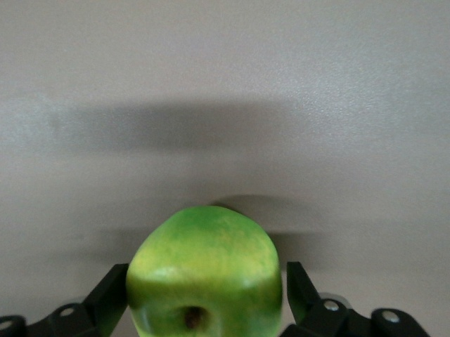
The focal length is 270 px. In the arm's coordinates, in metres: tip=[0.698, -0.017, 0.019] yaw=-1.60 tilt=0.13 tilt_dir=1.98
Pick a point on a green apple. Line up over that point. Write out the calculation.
Green apple: pixel (204, 276)
Going straight down, the gripper lands at: (208, 268)
Gap right in the picture ≈ 0.007 m
Gap up in the picture ≈ 0.022 m, after correcting for the viewing angle (in raw pixels, the point is below the landing spot)
Picture right, in the arm's axes = (cos(yaw), sin(yaw)) = (cos(-1.60), sin(-1.60)) = (-0.029, -1.000)
Picture up, in the arm's axes = (-sin(yaw), cos(yaw)) = (1.000, -0.029)
Move = gap right × picture right + gap up × picture up = 0.007 × (-0.029, -1.000) + 0.022 × (1.000, -0.029) = (0.022, -0.008) m
Goal = tip + move = (0.698, -0.017) + (0.022, -0.008) = (0.720, -0.025) m
Distance to move = √(0.022² + (-0.008)²) = 0.023 m
Already lined up (within 0.02 m)? 0.023 ≥ 0.02, so no
